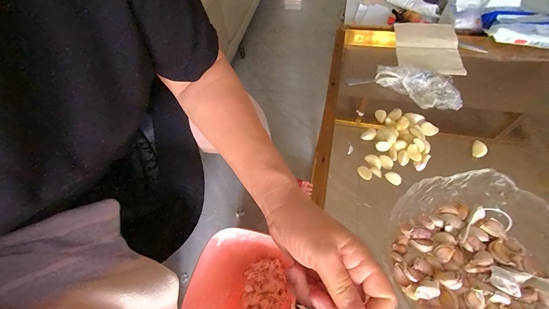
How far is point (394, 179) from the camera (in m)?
0.342
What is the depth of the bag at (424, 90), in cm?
43.3
